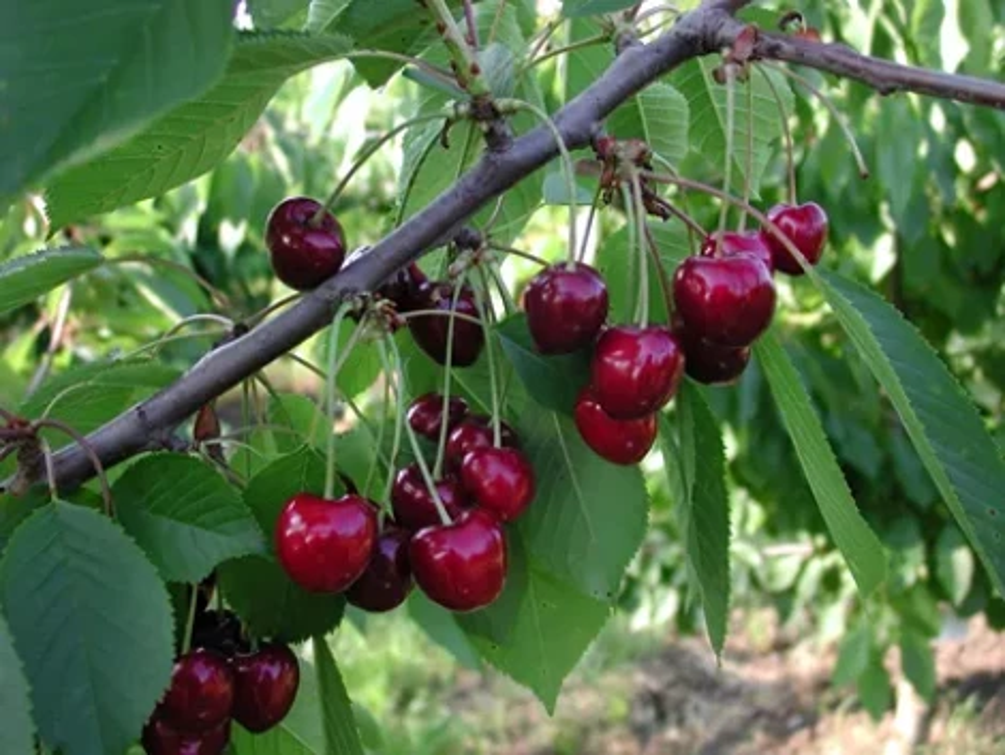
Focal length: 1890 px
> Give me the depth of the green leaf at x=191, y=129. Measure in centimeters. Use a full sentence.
The estimated depth of the green leaf at x=191, y=129 from the camera is 46.4 cm.
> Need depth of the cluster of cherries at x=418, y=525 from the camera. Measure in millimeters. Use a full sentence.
The range from the camera to the cluster of cherries at x=418, y=525 is 480 mm.
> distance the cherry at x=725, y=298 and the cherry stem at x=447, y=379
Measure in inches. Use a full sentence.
In the real scene, the cherry at x=725, y=298 and the cherry stem at x=447, y=379 are separated by 3.1 in, point to point.
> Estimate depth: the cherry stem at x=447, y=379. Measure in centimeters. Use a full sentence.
The distance between the lens and the cherry stem at x=447, y=379 is 47.7 cm.
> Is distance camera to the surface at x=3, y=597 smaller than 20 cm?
no
